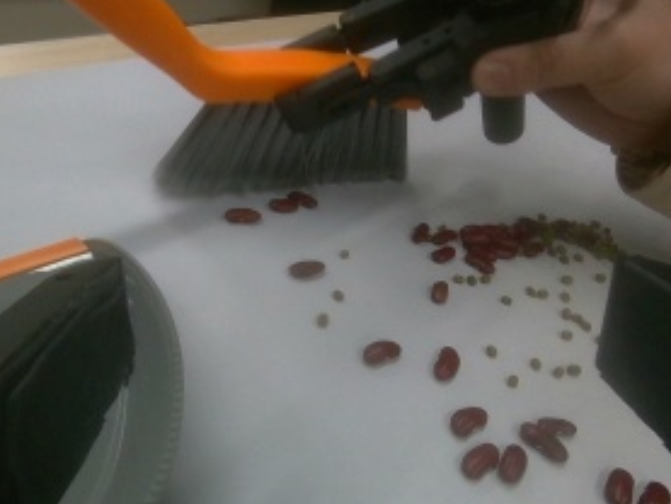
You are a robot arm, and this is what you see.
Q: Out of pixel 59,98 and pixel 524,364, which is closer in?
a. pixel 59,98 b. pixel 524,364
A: b
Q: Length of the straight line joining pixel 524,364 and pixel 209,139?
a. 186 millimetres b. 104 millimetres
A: a
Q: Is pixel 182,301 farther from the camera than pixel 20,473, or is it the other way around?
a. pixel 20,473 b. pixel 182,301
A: b
